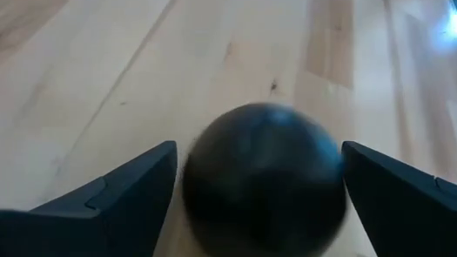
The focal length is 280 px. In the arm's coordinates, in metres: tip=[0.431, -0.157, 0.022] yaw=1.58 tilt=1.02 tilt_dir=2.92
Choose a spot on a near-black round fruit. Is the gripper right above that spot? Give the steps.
Near-black round fruit: pixel (265, 188)
Where the gripper would land: (264, 154)
Offset right in the picture ≈ -0.007 m
Offset up in the picture ≈ -0.019 m
Picture right, in the arm's axes = (cos(yaw), sin(yaw)) = (cos(1.58), sin(1.58)) = (-0.009, 1.000)
Picture up, in the arm's axes = (-sin(yaw), cos(yaw)) = (-1.000, -0.009)
Move = offset right * picture right + offset up * picture up = -0.007 * (-0.009, 1.000) + (-0.019) * (-1.000, -0.009) = (0.019, -0.007) m
New position = tip + move = (0.431, -0.157) + (0.019, -0.007) = (0.450, -0.164) m
Distance to move = sqrt(0.019^2 + (-0.007)^2) = 0.02025 m
Lined up (within 0.02 m)? 0.02025 >= 0.02, so no
